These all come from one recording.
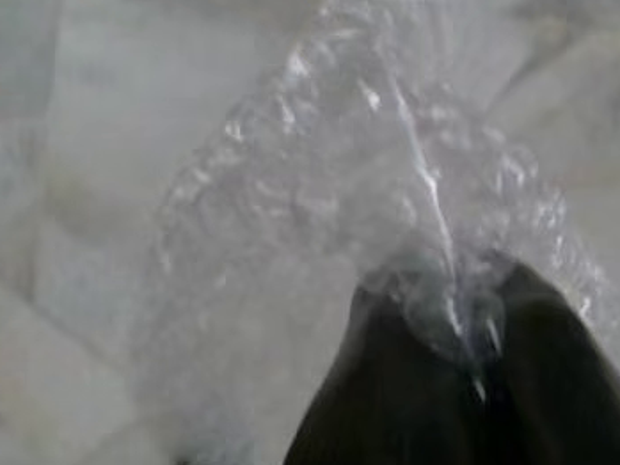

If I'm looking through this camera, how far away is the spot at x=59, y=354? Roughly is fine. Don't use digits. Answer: Thirty-one inches
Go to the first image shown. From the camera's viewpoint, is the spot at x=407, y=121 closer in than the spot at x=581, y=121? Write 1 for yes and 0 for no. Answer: 1
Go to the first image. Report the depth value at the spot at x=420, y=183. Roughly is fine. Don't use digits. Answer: Four inches
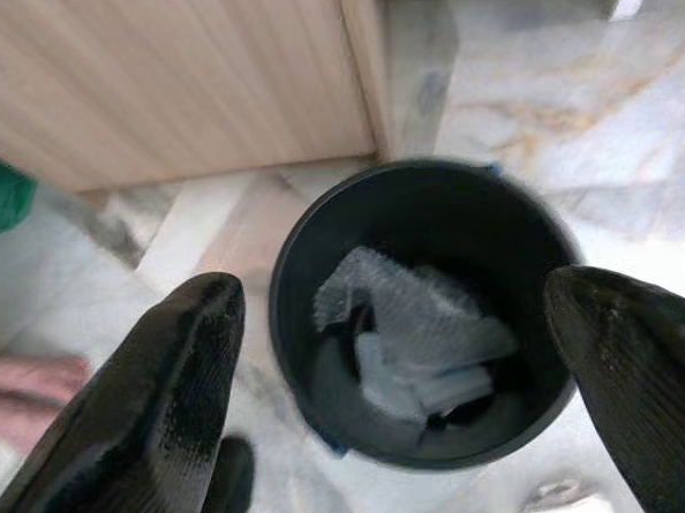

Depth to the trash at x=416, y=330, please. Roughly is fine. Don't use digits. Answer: Twenty-three inches
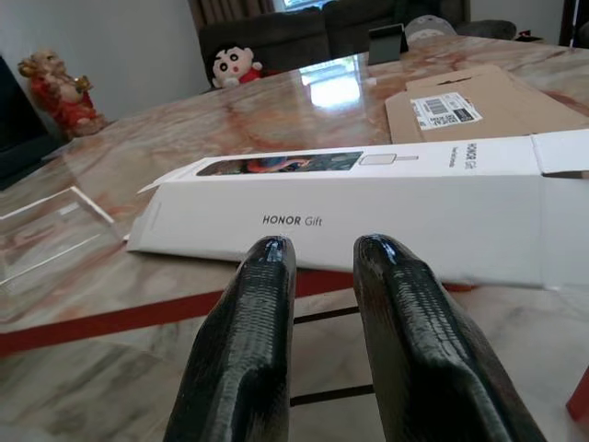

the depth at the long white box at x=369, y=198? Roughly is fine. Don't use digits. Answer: Eight inches
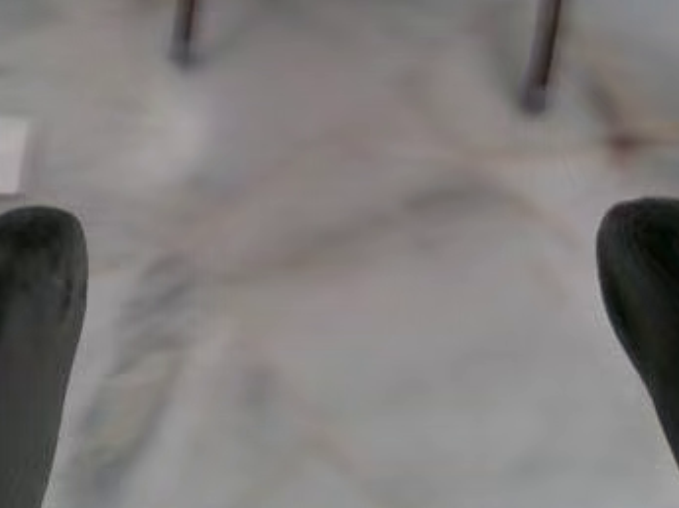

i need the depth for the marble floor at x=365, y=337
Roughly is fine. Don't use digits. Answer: Thirty-two inches
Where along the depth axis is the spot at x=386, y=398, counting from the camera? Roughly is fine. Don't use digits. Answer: Thirty-one inches
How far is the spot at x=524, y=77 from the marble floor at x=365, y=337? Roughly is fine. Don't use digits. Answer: Fourteen inches
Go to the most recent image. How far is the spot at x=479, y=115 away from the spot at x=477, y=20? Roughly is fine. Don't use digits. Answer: Five inches
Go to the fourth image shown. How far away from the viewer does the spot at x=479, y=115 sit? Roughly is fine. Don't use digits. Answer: Thirty-five inches
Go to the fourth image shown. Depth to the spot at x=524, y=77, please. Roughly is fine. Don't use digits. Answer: Thirty-five inches
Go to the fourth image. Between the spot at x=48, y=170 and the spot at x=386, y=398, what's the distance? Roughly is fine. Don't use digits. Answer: Eighteen inches
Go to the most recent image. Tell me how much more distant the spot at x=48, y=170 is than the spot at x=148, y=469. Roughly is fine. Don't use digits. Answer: Five inches
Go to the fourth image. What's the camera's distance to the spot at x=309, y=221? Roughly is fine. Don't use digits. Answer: Thirty-three inches
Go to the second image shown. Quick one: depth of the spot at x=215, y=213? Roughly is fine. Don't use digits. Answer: Thirty-two inches
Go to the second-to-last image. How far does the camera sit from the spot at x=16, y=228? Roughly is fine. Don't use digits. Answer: Sixteen inches
